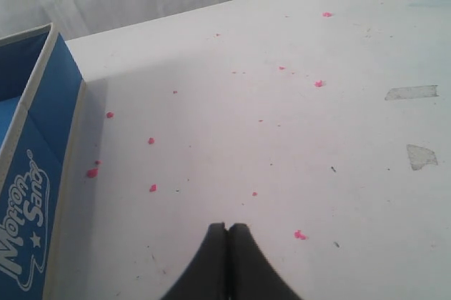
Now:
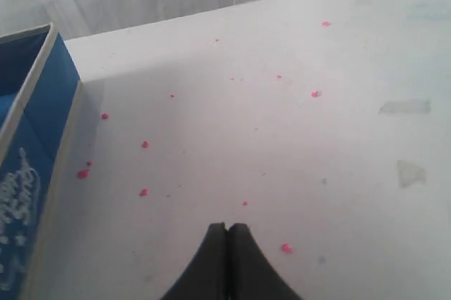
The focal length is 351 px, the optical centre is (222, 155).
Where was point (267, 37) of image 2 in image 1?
[268, 28]
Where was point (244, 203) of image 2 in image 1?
[254, 194]
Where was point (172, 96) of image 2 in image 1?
[175, 92]
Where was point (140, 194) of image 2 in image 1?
[150, 190]
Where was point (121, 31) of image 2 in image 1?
[121, 29]
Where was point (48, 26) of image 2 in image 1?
[48, 26]
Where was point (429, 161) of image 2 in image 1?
[439, 144]
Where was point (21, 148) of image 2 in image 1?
[28, 150]
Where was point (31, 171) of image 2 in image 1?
[40, 173]
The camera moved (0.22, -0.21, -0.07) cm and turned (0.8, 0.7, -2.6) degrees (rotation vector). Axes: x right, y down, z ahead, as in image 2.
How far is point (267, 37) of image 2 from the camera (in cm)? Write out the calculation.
In image 1: (268, 28)
Lens distortion: small
With the camera's turn undone = (268, 28) rotated by (-0.8, -0.7, 2.6) degrees = (269, 36)
Parallax in x = 269 − 267 = 2 px, too small to triangulate
Depth by eye ≈ 52.3 cm
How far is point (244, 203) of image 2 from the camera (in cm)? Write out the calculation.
In image 1: (254, 194)
Lens distortion: small
With the camera's turn undone = (254, 194) rotated by (-0.8, -0.7, 2.6) degrees = (248, 200)
Parallax in x = 248 − 244 = 4 px, too small to triangulate
Depth by eye ≈ 29.1 cm
